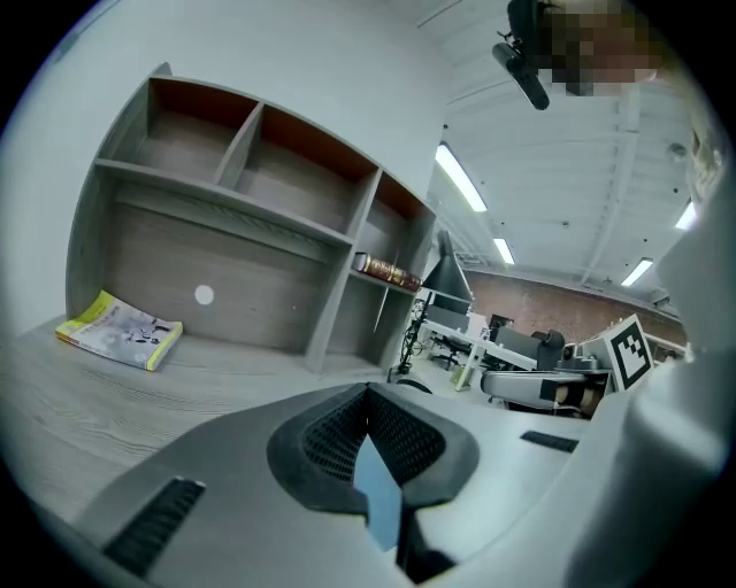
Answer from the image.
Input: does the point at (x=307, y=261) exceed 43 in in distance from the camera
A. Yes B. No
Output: B
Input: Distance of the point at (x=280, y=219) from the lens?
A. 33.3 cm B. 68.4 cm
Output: A
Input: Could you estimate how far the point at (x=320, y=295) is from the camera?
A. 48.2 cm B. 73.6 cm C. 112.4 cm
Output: A
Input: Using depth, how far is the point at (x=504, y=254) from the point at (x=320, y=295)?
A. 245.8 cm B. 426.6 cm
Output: B
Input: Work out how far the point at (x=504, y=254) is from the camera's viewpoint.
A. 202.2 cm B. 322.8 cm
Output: B
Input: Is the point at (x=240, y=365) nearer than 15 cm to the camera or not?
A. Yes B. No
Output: B
